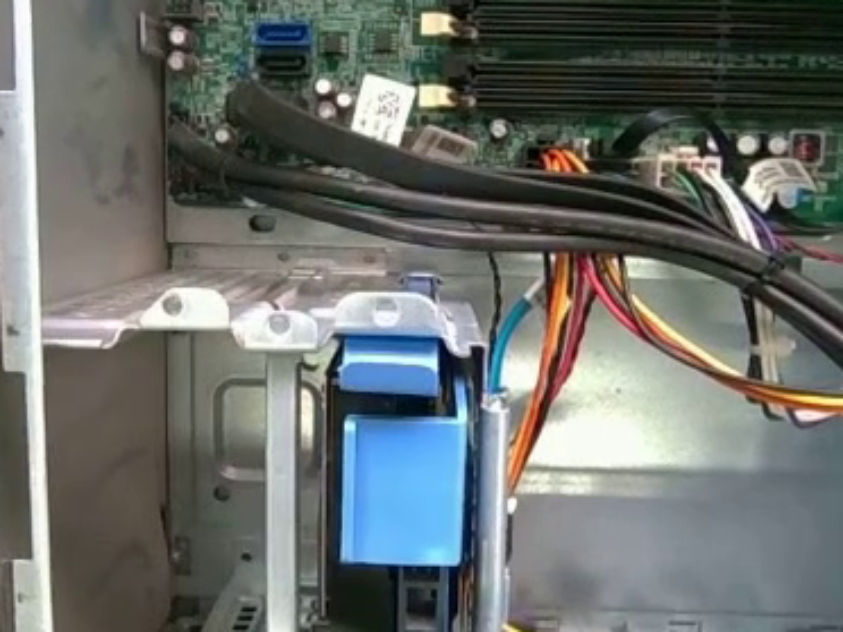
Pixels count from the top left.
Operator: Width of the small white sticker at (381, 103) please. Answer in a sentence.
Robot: The true width of the small white sticker at (381, 103) is 0.5 in.
